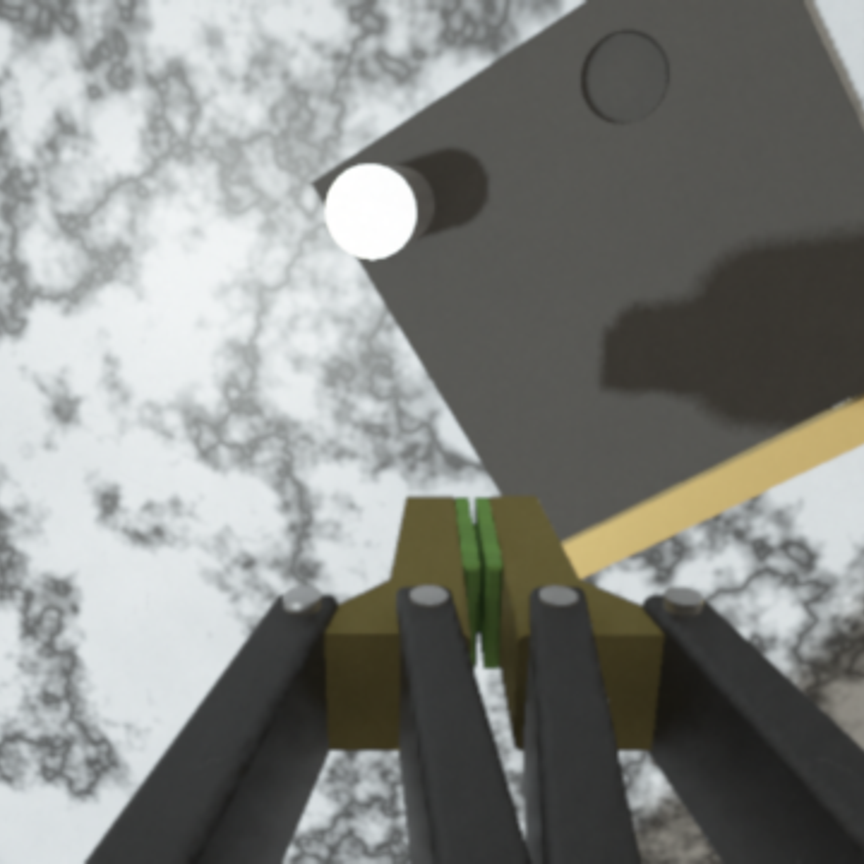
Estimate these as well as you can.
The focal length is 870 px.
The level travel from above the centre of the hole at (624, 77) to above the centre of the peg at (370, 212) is 7 cm.
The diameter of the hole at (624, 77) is 2 cm.
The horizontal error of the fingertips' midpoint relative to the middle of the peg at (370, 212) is 6 cm.
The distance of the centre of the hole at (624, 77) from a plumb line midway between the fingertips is 9 cm.
